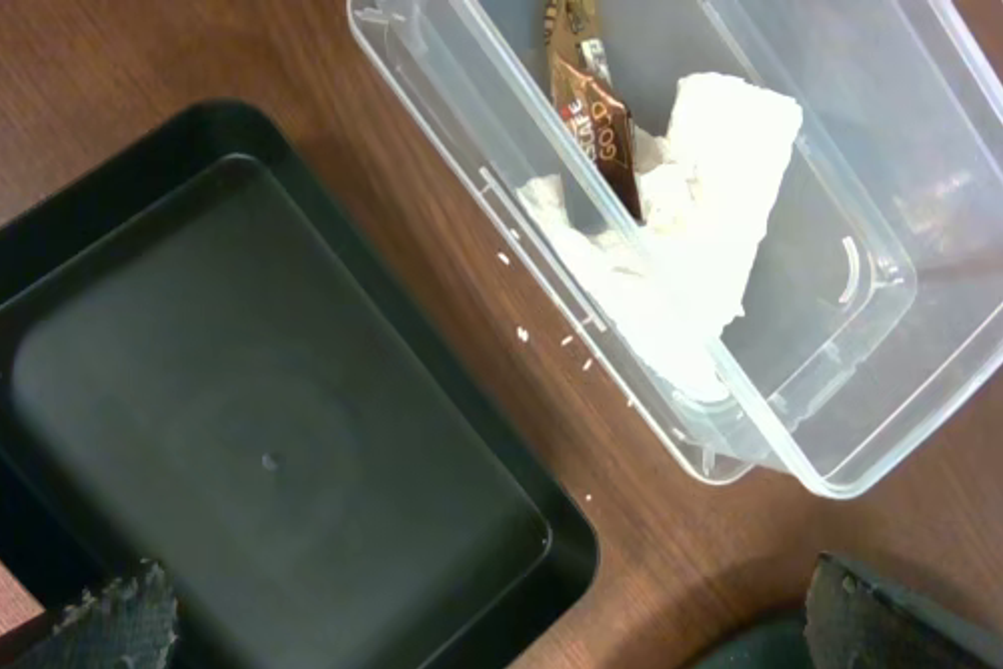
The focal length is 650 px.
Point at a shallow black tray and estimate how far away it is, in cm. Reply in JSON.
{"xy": [167, 387], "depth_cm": 29.8}
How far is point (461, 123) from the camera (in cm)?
32.6
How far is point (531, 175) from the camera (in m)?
0.316
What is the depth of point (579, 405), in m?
0.343
